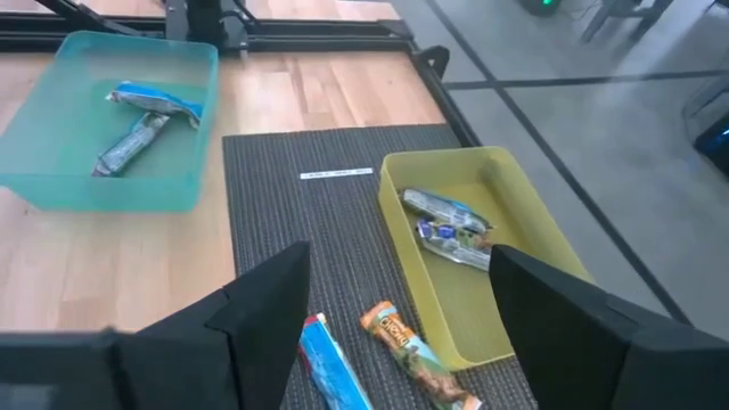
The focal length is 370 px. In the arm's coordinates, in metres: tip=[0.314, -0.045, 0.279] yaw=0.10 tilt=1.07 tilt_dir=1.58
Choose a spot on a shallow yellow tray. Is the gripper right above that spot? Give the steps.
Shallow yellow tray: at (474, 175)
Going straight down, the gripper lands: below the image
Error right in the image ≈ 0.191 m
Error up in the image ≈ 0.312 m
Image right, in the arm's axes = (cos(yaw), sin(yaw)) = (cos(0.10), sin(0.10)) = (0.995, 0.100)
Image up, in the arm's axes = (-sin(yaw), cos(yaw)) = (-0.100, 0.995)
Move = error right × image right + error up × image up = 0.191 × (0.995, 0.100) + 0.312 × (-0.100, 0.995) = (0.159, 0.330) m
Goal = tip + move = (0.314, -0.045) + (0.159, 0.330) = (0.473, 0.285) m
Length of the move = √(0.159² + 0.330²) = 0.366 m
Lined up (within 0.02 m)? 0.366 ≥ 0.02, so no
